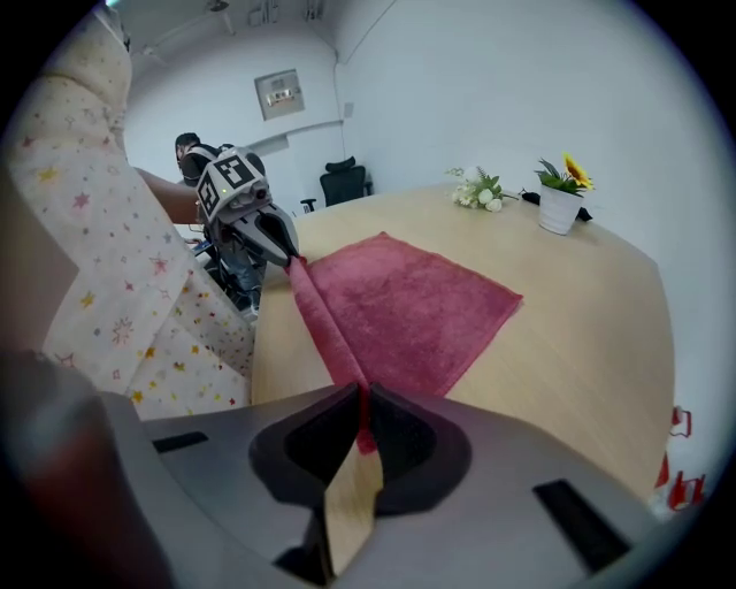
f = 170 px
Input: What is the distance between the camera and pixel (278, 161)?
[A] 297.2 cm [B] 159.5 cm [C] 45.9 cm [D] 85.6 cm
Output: B
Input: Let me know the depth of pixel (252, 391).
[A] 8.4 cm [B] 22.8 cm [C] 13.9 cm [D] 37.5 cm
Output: C
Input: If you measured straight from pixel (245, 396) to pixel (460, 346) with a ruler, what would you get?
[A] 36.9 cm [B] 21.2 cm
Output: B
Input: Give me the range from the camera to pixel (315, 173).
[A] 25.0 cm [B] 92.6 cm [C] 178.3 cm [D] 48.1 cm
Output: C
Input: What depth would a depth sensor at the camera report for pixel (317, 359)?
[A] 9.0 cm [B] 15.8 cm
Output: B
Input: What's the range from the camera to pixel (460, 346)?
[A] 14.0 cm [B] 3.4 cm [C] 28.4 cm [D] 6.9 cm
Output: A
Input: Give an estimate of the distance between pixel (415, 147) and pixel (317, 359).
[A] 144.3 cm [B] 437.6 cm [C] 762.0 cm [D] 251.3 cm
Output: A
